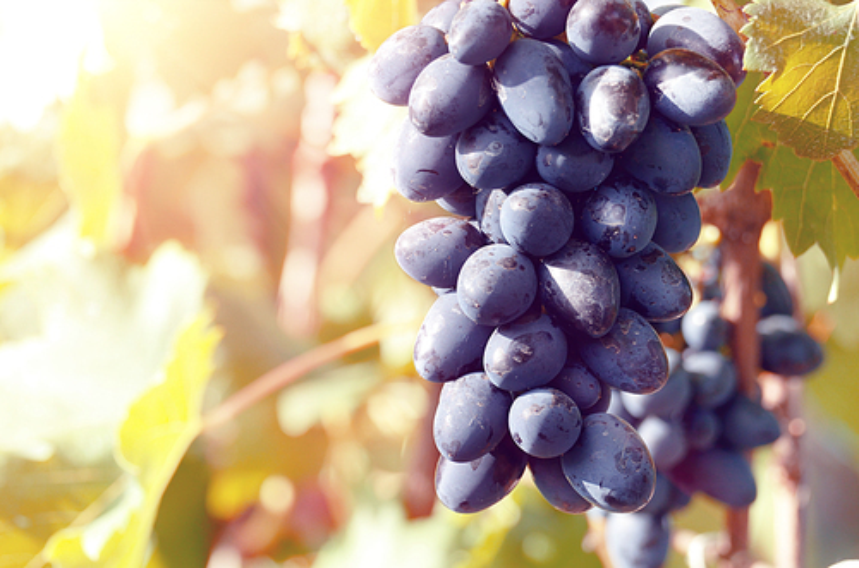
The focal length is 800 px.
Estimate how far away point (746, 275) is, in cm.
25.6
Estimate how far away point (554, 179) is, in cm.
18.3
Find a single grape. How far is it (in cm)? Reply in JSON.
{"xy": [535, 91], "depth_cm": 17.5}
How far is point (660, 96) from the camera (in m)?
0.179
